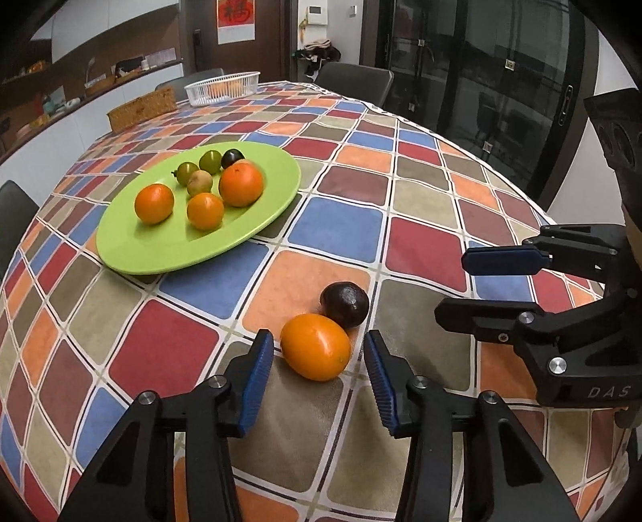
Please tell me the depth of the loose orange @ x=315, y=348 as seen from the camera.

10.9 centimeters from the camera.

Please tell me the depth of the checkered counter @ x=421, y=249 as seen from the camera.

18.7 centimeters from the camera.

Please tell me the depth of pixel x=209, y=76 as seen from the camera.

82.3 centimeters from the camera.

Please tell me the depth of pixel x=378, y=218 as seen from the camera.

20.9 centimeters from the camera.

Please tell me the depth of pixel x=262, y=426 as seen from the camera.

10.6 centimeters from the camera.

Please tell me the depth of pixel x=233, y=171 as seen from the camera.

18.8 centimeters from the camera.

